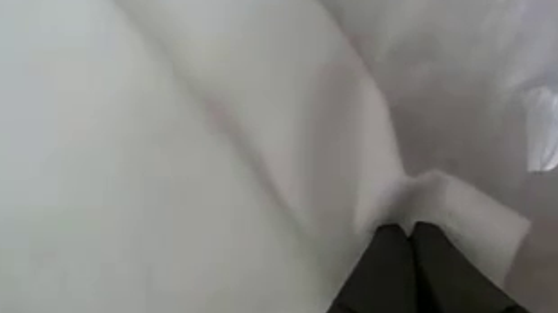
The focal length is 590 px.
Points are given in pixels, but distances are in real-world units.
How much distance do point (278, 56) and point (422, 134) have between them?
31 mm

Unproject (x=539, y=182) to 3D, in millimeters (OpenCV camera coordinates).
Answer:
(46, 5, 99)

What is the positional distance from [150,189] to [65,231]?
1.9cm

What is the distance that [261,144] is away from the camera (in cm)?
11.5

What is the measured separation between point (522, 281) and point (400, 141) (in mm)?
34

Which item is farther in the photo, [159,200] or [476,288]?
[159,200]

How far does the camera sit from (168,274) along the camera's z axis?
121mm

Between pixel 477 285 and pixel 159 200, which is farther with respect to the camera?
pixel 159 200

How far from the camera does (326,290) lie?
115mm

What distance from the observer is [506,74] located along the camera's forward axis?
9.8 cm

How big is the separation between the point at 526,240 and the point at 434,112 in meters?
0.028

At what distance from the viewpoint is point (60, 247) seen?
0.123 m

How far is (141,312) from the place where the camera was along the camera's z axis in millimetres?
121

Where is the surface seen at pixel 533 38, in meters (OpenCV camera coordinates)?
(0.045, -0.021, 0.097)

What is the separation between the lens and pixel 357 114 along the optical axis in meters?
0.108

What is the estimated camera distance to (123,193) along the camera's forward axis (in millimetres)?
120

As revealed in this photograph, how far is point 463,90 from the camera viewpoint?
100mm

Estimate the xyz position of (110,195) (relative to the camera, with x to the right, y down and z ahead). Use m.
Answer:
(-0.033, 0.008, 0.121)

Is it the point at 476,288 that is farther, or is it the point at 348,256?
the point at 348,256

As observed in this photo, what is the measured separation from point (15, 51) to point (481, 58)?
0.090 meters
